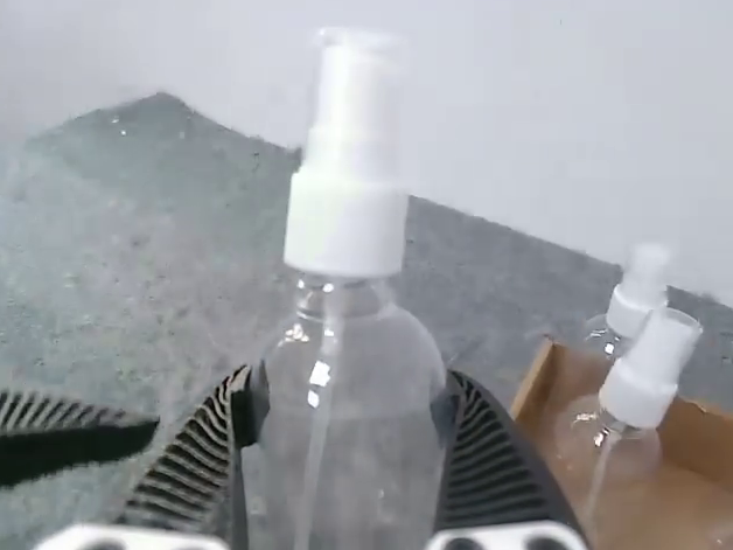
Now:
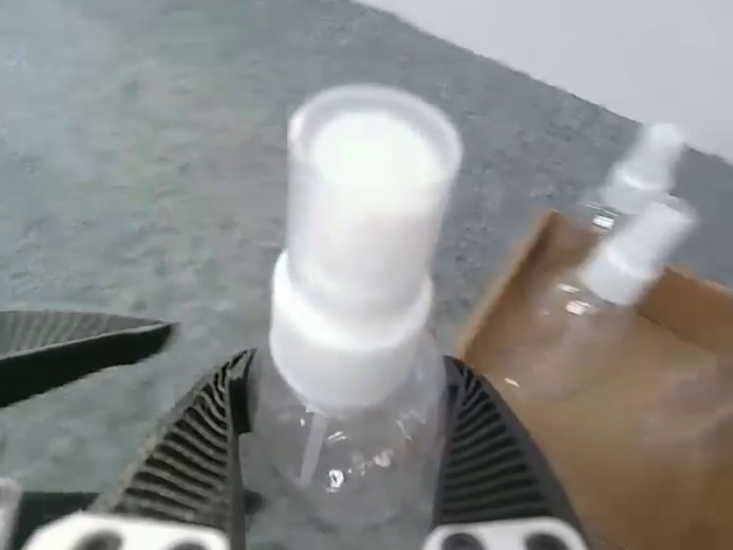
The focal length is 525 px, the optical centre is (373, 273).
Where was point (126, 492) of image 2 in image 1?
on the gripper
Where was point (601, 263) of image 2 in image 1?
[615, 380]
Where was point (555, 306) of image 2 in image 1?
[572, 438]
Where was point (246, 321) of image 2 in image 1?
hidden
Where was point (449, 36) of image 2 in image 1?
[436, 199]
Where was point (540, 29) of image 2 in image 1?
[519, 189]
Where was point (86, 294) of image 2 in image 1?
hidden
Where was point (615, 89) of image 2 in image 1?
[596, 238]
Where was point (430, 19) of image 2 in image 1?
[417, 185]
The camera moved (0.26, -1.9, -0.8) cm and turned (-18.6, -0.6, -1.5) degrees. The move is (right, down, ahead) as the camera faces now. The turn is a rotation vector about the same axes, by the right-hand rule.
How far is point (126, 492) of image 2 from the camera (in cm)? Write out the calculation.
Match in image 1: it moves with the camera, so can't triangulate
Estimated depth ≈ 7.7 cm
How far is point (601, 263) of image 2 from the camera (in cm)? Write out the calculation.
Match in image 1: (615, 380)
Lens distortion: small
Without the rotation = (615, 380) rotated by (18.6, 0.6, 1.5) degrees = (618, 214)
Shift in y = 214 - 263 = -49 px
Pixels from centre = 214 - 273 = -59 px
Depth = (focal length · move down - pixels from centre · move ahead) / shift = (525 · (-1.9) - (-59) · (-0.8)) / (-49) = (-997.5 - 47.2) / (-49) = -1044.7 / (-49) = 21.3 cm
